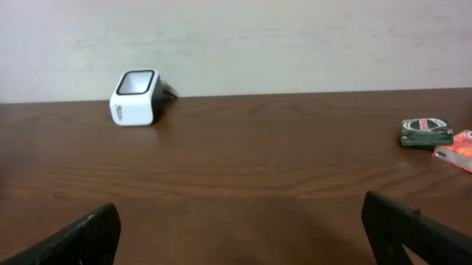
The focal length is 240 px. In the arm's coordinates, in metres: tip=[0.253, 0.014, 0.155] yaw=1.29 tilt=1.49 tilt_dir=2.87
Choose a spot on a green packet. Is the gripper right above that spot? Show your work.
Green packet: pixel (425, 132)
Where the gripper would land: below the image
Gap right in the image ~ 0.287 m
Gap up in the image ~ 0.257 m
Image right, in the arm's axes = (cos(yaw), sin(yaw)) = (cos(1.29), sin(1.29)) = (0.277, 0.961)
Image up, in the arm's axes = (-sin(yaw), cos(yaw)) = (-0.961, 0.277)
Move = gap right * image right + gap up * image up = 0.287 * (0.277, 0.961) + 0.257 * (-0.961, 0.277) = (-0.167, 0.347) m
Target = tip + move = (0.253, 0.014) + (-0.167, 0.347) = (0.086, 0.361) m
Length of the move = sqrt((-0.167)**2 + 0.347**2) = 0.385 m
Lined up (within 0.02 m)? 0.385 >= 0.02, so no
